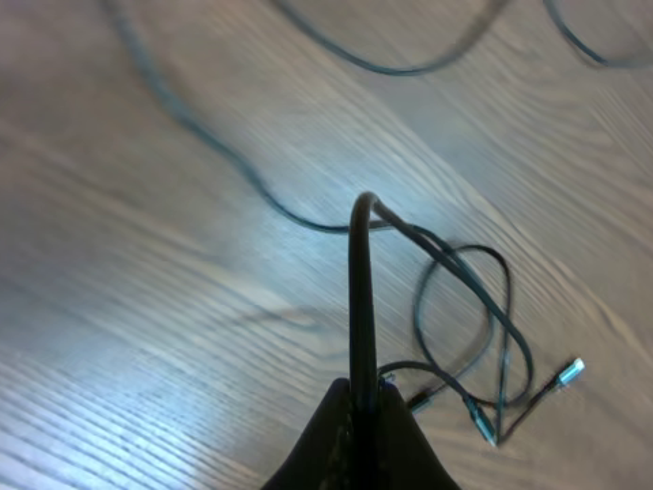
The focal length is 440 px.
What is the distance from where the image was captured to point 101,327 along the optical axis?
311 mm

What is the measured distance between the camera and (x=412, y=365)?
0.364 m

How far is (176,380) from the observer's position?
1.069 feet

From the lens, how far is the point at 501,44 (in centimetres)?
34.7

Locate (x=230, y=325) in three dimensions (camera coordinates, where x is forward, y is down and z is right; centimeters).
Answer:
(32.9, 5.9, -6.9)

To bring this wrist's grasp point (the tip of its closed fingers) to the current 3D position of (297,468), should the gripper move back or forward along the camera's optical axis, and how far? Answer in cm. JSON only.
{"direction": "back", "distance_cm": 3.5}

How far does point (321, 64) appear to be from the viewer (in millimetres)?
320

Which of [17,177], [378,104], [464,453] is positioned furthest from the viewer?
[464,453]

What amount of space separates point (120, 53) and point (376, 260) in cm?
22.2

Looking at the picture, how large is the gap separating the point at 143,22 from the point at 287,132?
0.367ft

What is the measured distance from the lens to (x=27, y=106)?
0.942 ft

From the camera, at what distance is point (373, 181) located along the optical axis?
337 millimetres

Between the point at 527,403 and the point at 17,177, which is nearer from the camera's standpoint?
the point at 17,177

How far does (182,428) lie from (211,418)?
20 millimetres

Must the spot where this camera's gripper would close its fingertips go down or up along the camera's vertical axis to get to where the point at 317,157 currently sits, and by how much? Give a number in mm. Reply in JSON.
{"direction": "up", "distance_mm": 98}

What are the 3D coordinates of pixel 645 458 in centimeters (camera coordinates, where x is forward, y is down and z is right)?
(43.9, 22.9, 34.2)

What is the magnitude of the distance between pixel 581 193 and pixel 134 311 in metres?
0.379

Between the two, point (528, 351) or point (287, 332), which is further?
point (528, 351)

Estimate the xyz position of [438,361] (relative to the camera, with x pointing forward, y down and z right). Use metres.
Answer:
(0.370, 0.099, 0.096)

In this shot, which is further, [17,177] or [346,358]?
[346,358]

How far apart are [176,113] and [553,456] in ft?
1.471

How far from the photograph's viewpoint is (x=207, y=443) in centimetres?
33.6

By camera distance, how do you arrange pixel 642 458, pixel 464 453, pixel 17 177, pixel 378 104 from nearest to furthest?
pixel 17 177
pixel 378 104
pixel 464 453
pixel 642 458

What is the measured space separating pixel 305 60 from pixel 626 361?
415 mm

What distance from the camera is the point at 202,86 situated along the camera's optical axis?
30.5 cm

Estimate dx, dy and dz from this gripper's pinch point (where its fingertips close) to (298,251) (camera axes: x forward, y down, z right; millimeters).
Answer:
(237, -29, -28)

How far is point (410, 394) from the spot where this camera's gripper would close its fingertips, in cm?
29.4
